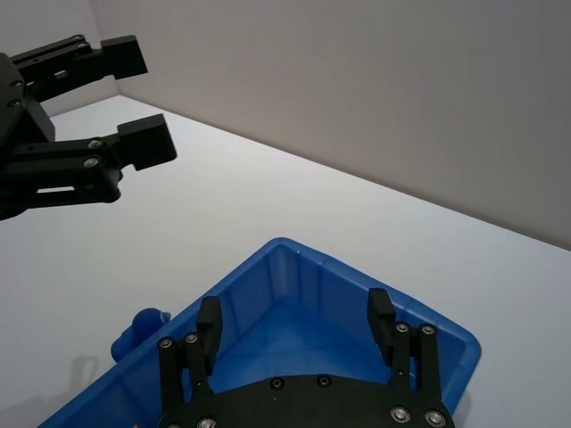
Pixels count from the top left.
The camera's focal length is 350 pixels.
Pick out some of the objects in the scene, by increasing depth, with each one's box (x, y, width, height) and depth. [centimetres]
small blue object: [111, 308, 59, 54], 28.8 cm
small blue object: [40, 238, 441, 190], 33.4 cm

